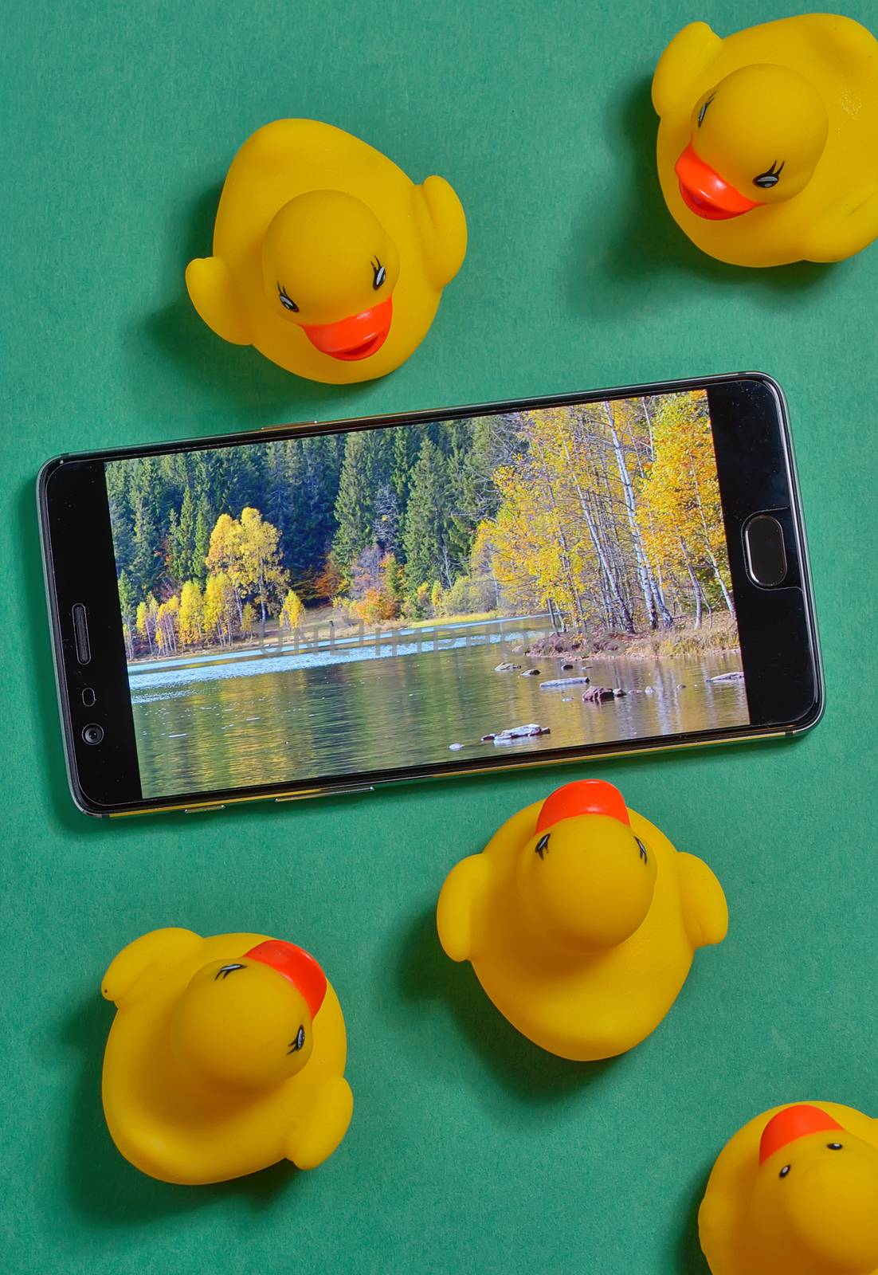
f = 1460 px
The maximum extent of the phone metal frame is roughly 15.2cm.
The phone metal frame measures 7.2cm across.
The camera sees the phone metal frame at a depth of 29.3cm.
